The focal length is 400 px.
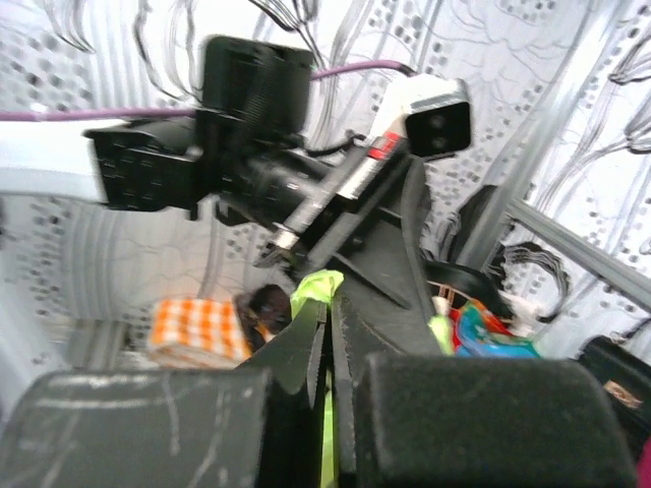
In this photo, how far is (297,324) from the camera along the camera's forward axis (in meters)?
0.106

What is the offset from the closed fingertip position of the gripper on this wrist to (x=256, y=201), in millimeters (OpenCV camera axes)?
(-45, -49, 105)

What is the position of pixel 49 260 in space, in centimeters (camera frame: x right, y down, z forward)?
(-49.2, 2.0, 69.2)

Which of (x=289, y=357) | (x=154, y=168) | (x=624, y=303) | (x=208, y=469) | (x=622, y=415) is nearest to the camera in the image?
(x=208, y=469)

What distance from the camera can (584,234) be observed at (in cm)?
72.8

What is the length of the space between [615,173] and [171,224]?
80.0 centimetres

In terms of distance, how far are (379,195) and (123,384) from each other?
20.4cm

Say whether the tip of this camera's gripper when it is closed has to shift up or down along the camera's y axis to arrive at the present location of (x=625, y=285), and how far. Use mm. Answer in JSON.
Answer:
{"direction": "down", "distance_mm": 41}

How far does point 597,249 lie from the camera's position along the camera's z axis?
69.8 centimetres

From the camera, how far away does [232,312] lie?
0.800 m

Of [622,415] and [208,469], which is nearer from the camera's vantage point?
[208,469]

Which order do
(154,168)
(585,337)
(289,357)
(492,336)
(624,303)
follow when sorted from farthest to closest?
(492,336)
(585,337)
(624,303)
(154,168)
(289,357)

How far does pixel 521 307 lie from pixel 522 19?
54.5 centimetres

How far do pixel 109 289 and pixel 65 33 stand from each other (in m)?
0.439

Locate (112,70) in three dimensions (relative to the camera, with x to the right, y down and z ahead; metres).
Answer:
(-0.310, -0.259, 0.564)

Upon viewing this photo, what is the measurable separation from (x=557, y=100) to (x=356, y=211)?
0.772m

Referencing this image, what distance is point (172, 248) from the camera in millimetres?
748

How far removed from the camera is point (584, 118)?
752 millimetres

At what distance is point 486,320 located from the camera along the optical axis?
77.5cm

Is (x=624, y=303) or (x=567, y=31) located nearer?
(x=624, y=303)

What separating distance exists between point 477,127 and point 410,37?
23.6cm

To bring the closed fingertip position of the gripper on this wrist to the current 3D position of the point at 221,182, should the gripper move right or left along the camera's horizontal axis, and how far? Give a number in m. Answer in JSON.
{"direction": "left", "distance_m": 0.072}

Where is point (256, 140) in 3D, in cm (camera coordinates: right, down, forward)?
(-4.5, -7.0, 25.4)

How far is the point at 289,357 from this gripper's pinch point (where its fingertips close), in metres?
0.066

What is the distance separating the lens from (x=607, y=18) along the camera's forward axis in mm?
715

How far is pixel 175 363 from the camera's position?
2.252ft

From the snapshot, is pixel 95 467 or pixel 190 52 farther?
pixel 190 52
